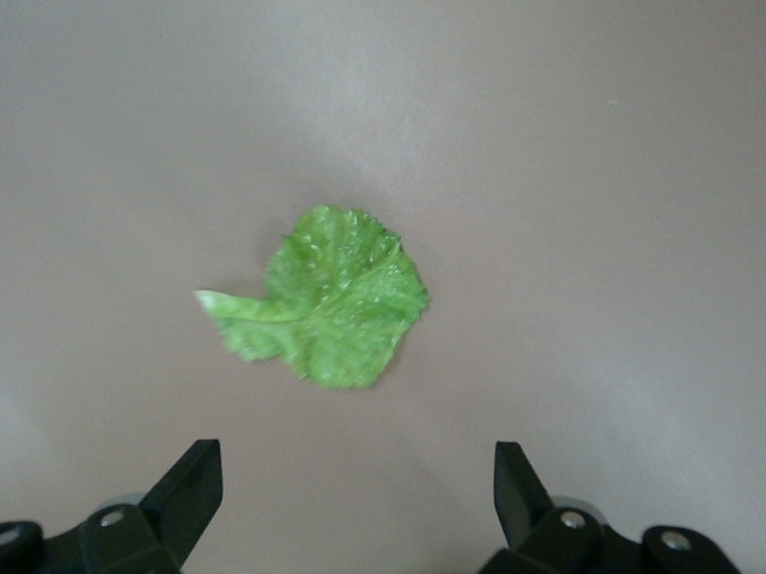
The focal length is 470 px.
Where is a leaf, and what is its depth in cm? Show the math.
Pixel: (347, 293)
Edges: (252, 360), (402, 251)
Size in the image = sqrt((402 - 252)^2 + (360 - 251)^2) = 185 px
Physical size: about 13.6 cm
Distance from the camera = focal length * physical size / size in the image = 470 * 13.6 / 185 = 34.6 cm
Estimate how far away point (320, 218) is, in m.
0.310
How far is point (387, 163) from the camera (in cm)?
31.8
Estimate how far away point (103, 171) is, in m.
0.345
